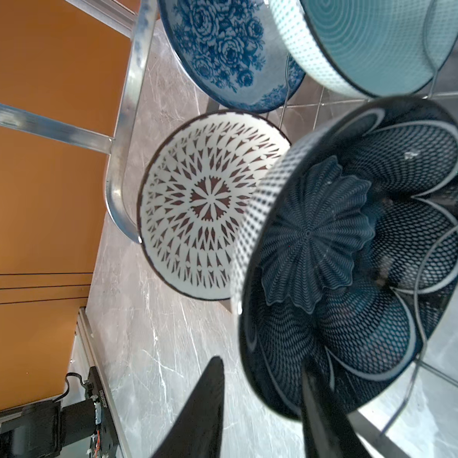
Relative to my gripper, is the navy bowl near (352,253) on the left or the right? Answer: right
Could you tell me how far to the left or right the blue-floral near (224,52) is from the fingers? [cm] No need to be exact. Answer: 3 cm left
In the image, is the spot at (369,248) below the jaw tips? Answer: no
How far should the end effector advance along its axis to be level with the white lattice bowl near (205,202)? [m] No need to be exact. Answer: 0.12 m
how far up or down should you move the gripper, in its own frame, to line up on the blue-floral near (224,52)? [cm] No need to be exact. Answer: 11 cm up
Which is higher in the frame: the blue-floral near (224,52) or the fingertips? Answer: the blue-floral near (224,52)
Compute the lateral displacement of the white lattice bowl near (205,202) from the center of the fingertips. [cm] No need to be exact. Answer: 4 cm left
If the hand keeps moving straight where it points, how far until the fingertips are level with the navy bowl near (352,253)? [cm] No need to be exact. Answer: 6 cm
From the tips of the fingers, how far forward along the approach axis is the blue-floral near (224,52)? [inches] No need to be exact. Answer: 7 in
